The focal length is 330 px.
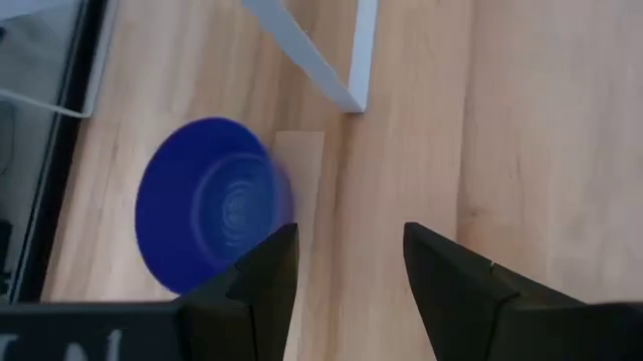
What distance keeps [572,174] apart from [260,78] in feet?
0.752

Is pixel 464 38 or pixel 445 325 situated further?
pixel 464 38

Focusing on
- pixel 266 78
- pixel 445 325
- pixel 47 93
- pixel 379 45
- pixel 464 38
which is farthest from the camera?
pixel 47 93

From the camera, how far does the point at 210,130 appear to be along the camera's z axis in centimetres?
24.2

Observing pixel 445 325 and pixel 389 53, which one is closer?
pixel 445 325

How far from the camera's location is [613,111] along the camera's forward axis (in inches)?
7.01

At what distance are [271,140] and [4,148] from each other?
332 mm

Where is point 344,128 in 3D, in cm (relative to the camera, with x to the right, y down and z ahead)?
(1.4, -4.0, 23.7)

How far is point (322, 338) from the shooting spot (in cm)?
21.5

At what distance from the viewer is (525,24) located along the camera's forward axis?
0.203 m

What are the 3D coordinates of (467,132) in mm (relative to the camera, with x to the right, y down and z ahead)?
(91, -32, 205)

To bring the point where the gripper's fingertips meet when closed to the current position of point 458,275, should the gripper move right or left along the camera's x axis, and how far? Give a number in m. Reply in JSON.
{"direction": "right", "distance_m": 0.020}

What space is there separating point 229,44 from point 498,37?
219 millimetres

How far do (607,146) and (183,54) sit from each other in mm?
340

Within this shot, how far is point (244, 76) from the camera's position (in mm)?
280

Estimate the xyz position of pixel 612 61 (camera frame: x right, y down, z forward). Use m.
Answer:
(0.163, -0.070, 0.182)

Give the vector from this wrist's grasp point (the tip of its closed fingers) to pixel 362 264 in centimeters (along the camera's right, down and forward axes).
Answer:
(1.5, 3.4, 10.5)

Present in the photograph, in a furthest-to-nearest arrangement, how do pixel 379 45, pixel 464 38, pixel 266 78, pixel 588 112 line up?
pixel 266 78
pixel 379 45
pixel 464 38
pixel 588 112

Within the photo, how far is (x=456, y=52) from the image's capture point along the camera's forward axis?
0.709 ft

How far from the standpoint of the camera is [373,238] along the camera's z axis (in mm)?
215

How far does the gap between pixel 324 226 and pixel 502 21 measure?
179mm

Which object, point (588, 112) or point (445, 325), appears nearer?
point (445, 325)

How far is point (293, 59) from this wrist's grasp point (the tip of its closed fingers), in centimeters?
9.4

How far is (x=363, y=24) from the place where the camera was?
9.66 inches

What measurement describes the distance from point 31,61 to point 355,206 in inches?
15.90

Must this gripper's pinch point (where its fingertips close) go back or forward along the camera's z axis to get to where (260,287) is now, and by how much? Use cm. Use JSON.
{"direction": "back", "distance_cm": 4.5}

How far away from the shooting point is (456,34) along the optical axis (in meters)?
0.218
